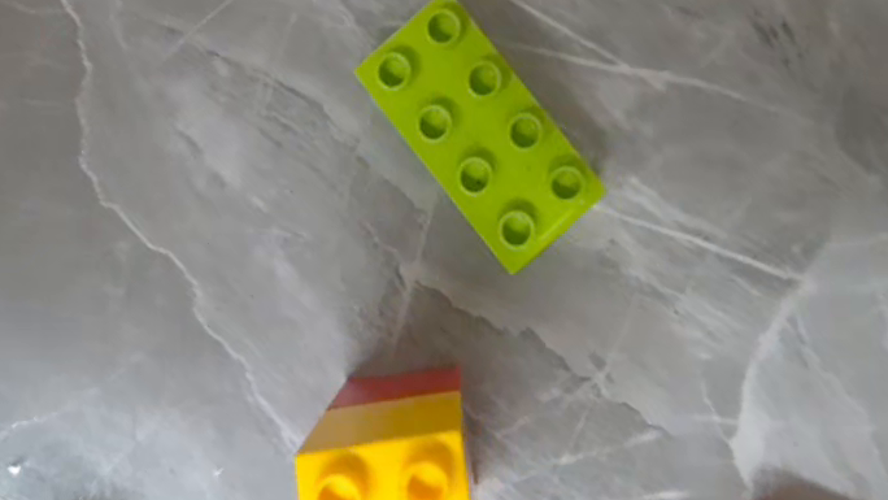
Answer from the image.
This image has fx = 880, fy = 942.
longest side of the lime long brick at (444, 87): 6.2cm
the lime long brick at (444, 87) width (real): 3.1cm
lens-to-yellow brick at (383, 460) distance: 16.1cm
